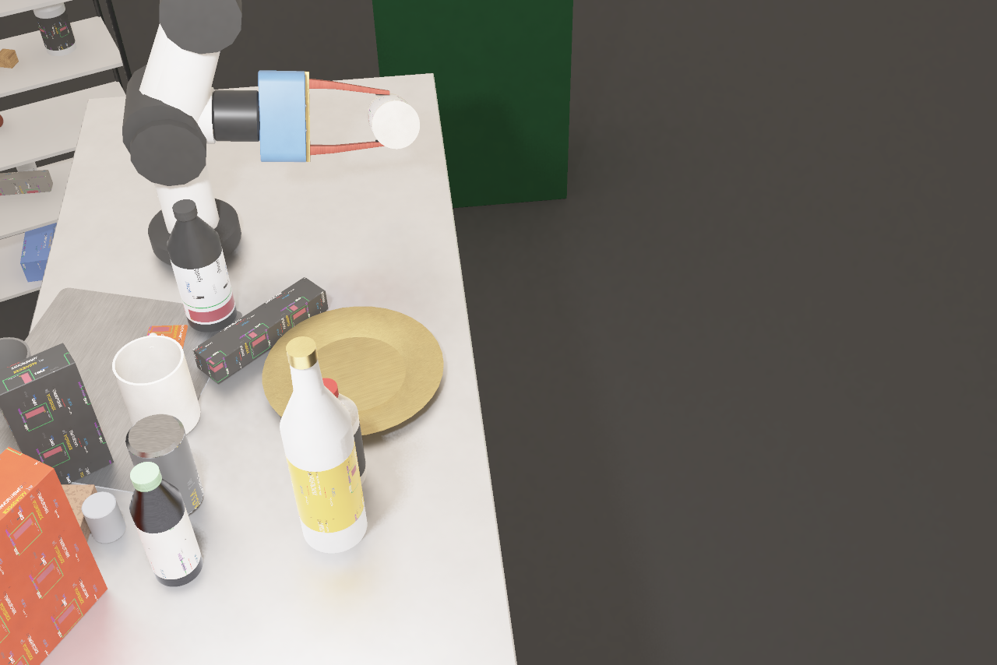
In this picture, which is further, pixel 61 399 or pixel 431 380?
pixel 431 380

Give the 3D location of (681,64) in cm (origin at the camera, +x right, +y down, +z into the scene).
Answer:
(59.0, -86.4, 371.1)

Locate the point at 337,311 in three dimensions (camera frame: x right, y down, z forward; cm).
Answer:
(-22.5, -3.0, 161.4)

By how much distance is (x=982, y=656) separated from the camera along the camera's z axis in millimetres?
2187

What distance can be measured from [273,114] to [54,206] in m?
1.531

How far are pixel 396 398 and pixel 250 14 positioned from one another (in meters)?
2.843

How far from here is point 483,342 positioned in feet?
9.231

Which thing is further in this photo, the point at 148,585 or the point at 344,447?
the point at 148,585

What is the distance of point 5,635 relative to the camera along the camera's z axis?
1.175 meters

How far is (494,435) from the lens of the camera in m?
2.599

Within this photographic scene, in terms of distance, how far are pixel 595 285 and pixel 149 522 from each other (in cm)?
186.5

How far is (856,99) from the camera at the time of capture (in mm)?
3551

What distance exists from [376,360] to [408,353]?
0.145ft

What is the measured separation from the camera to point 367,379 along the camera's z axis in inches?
60.32

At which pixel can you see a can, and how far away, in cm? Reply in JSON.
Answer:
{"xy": [167, 453], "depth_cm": 129.9}

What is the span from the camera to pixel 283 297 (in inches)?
62.98

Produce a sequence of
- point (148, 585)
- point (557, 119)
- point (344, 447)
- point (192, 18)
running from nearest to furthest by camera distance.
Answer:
point (344, 447), point (148, 585), point (192, 18), point (557, 119)

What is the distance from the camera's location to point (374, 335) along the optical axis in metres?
1.590
